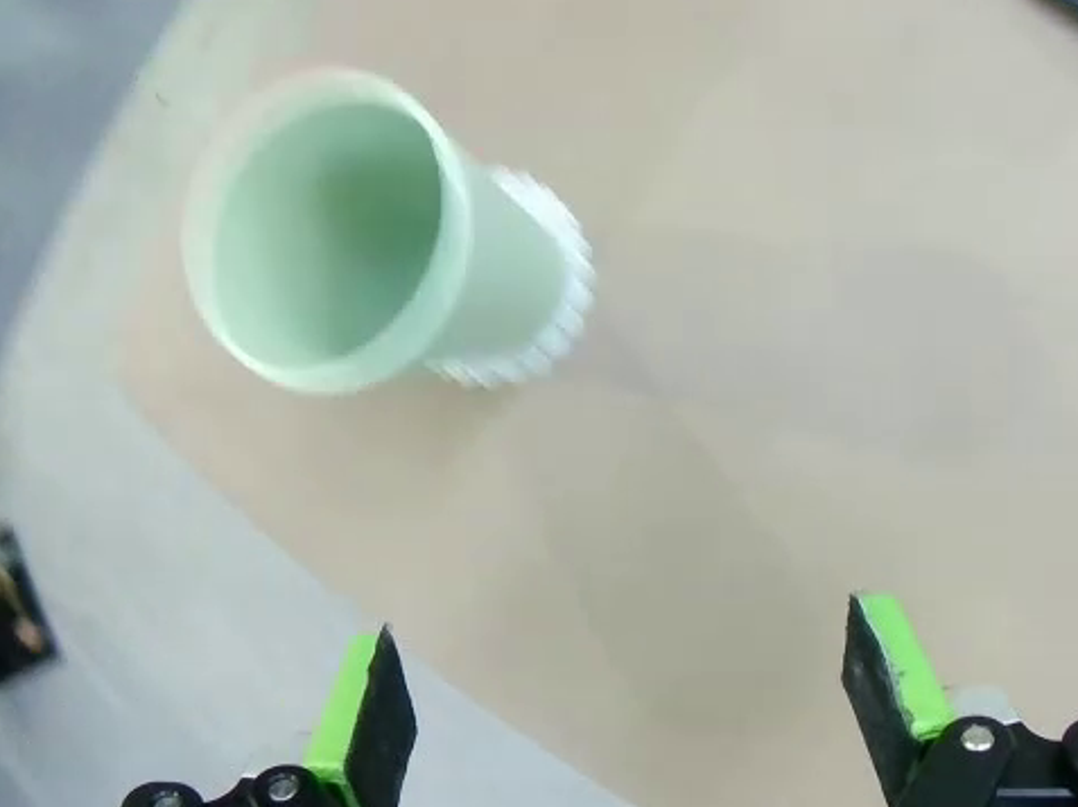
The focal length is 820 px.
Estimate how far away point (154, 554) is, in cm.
129.9
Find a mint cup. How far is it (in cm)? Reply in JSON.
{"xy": [358, 256], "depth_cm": 28.2}
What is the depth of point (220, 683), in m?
1.274
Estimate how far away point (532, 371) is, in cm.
34.8
